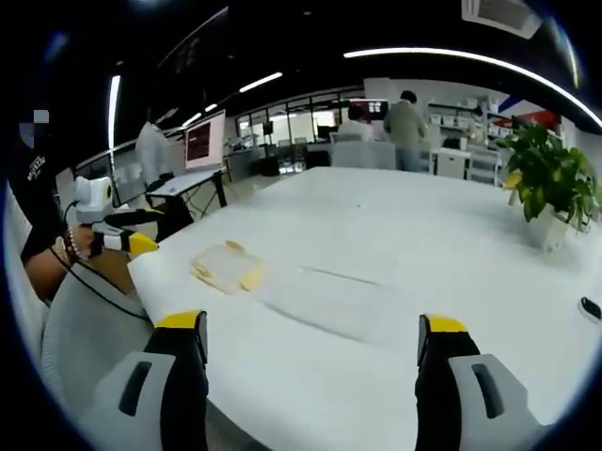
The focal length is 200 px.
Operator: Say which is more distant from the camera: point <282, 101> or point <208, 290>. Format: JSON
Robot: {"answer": "point <282, 101>"}
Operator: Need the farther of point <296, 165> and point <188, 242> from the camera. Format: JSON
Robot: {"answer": "point <296, 165>"}
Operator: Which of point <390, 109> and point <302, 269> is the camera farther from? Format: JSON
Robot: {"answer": "point <390, 109>"}
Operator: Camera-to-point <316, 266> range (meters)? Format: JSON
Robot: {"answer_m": 0.364}
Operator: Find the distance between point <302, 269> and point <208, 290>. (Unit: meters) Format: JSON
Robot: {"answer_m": 0.183}
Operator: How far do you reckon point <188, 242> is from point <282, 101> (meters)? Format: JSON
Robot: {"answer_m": 6.092}
